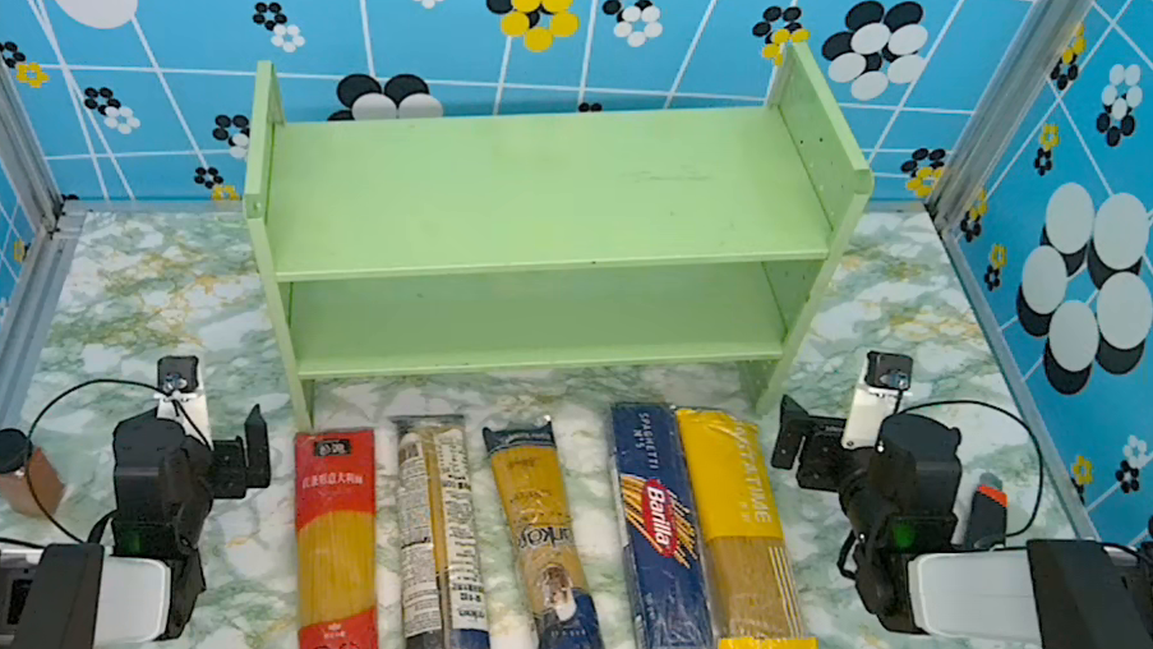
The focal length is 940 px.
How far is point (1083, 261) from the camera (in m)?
1.01
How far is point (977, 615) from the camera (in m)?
0.61
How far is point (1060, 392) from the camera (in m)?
1.04
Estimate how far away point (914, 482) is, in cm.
71.4
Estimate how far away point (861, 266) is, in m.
1.16
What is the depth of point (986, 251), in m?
1.19
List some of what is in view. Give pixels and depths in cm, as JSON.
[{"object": "clear grey spaghetti bag", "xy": [444, 602], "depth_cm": 86.4}, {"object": "green wooden shelf", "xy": [390, 245], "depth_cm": 80.1}]
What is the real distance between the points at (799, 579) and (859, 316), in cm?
36.2
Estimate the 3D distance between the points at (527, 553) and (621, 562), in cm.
9.5
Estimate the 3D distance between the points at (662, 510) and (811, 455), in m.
0.15
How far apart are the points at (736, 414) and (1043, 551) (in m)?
0.50
